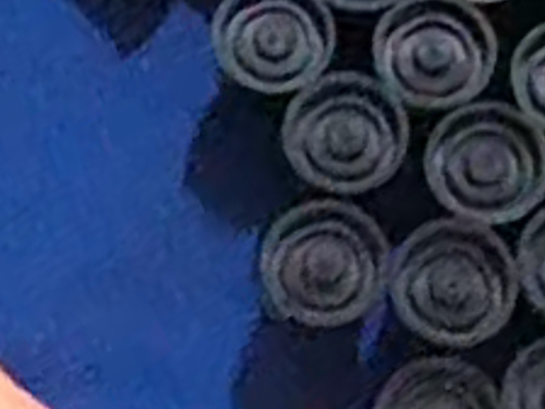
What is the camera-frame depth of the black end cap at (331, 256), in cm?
38.0
